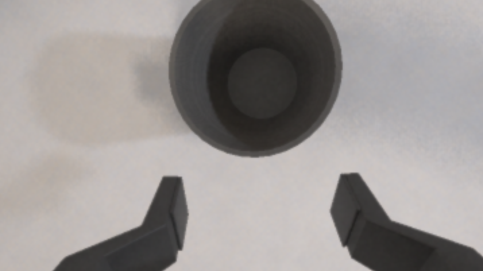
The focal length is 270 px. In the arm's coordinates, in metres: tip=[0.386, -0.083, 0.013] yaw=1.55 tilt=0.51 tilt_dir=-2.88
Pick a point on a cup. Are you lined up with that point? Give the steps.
Cup: at (255, 68)
Where the gripper would land: (269, 149)
Error right in the picture ≈ -0.010 m
Error up in the picture ≈ 0.061 m
Picture right, in the arm's axes = (cos(yaw), sin(yaw)) = (cos(1.55), sin(1.55)) = (0.021, 1.000)
Picture up, in the arm's axes = (-sin(yaw), cos(yaw)) = (-1.000, 0.021)
Move = error right × picture right + error up × picture up = -0.010 × (0.021, 1.000) + 0.061 × (-1.000, 0.021) = (-0.061, -0.009) m
New position = tip + move = (0.386, -0.083) + (-0.061, -0.009) = (0.325, -0.092) m
Distance to move = √((-0.061)² + (-0.009)²) = 0.062 m
Lined up (within 0.02 m)? 0.062 ≥ 0.02, so no
